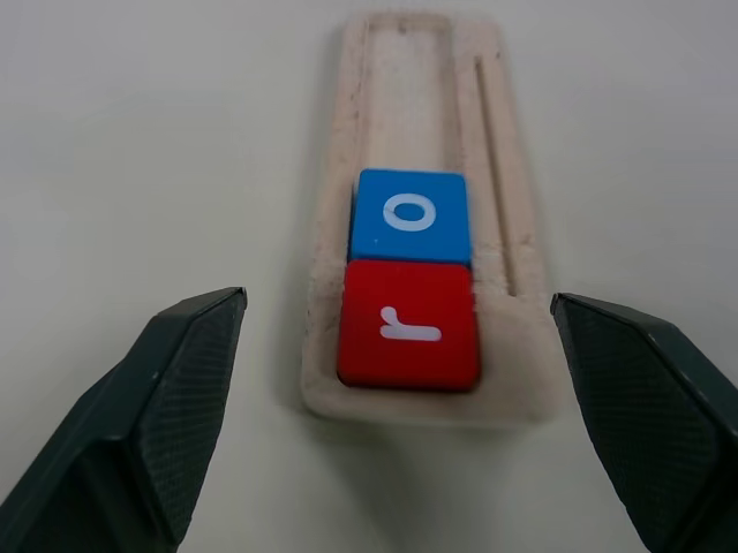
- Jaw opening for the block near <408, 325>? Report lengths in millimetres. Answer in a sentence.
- It's about 31 millimetres across.
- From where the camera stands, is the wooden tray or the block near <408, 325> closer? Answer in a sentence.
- The block is the nearer one.
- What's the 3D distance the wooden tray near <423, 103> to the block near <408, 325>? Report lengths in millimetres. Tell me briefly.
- Looks like 93 millimetres.
